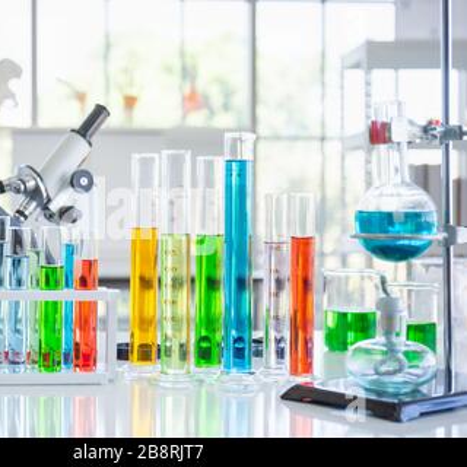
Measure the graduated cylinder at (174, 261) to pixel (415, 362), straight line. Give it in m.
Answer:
0.28 metres
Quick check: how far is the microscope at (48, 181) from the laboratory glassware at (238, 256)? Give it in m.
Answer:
0.39 metres
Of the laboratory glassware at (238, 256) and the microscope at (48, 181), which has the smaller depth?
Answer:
the laboratory glassware
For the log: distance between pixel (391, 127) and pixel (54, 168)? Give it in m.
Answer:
0.56 metres
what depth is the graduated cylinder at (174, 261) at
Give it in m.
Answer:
1.58 metres
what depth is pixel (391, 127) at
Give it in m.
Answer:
1.48 metres
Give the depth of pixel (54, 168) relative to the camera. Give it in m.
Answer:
1.91 metres
